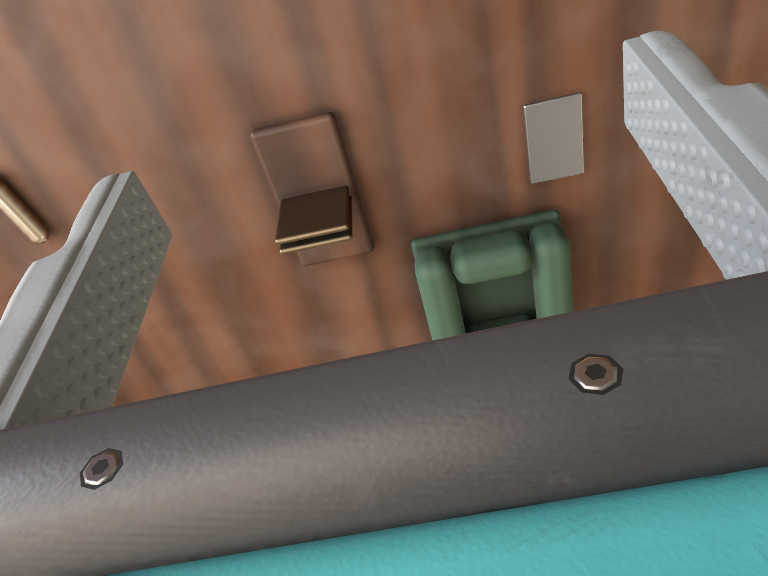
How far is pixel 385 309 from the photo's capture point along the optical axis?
480 millimetres

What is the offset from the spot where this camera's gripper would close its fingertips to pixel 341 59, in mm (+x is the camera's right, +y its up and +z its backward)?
(-21, 93, -207)

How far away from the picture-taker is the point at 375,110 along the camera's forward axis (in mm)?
377

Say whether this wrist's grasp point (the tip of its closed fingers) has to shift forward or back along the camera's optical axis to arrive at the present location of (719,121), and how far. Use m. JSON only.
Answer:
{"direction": "back", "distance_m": 0.045}

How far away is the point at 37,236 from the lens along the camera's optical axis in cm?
41.1

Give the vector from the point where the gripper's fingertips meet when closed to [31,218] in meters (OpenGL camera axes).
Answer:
(-0.219, 0.011, -0.257)

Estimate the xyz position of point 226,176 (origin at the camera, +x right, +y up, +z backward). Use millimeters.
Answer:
(-97, 69, -401)

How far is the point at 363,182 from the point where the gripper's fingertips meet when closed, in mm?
262

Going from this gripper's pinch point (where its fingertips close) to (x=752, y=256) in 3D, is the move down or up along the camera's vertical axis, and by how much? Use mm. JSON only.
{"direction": "down", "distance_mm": 28}

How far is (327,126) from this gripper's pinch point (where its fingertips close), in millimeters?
234

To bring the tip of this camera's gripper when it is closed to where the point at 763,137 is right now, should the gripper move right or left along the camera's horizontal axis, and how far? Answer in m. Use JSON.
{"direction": "right", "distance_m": 0.059}

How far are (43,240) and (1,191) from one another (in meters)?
0.039

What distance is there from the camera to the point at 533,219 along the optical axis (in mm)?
424

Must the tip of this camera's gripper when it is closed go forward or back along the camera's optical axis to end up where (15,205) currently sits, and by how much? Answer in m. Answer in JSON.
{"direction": "forward", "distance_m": 0.249}

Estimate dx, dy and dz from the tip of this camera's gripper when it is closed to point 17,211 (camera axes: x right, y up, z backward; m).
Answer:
(-0.224, 0.015, -0.250)

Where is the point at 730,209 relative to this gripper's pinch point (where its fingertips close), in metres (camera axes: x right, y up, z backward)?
(0.053, -0.021, 0.052)

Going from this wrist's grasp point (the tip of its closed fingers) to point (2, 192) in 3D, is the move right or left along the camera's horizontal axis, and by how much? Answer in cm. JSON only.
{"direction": "left", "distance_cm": 22.8}

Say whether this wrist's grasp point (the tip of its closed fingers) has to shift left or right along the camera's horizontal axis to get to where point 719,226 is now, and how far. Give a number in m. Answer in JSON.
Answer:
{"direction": "right", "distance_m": 0.055}
